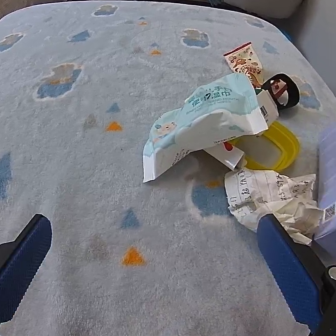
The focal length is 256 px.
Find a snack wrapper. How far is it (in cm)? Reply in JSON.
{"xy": [244, 63], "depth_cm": 32.7}
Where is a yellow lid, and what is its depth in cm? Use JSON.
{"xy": [277, 148], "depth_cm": 24.7}
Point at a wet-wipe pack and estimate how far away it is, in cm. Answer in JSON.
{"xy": [207, 122], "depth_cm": 18.1}
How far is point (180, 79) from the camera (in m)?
0.32
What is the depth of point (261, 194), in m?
0.17
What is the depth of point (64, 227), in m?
0.18
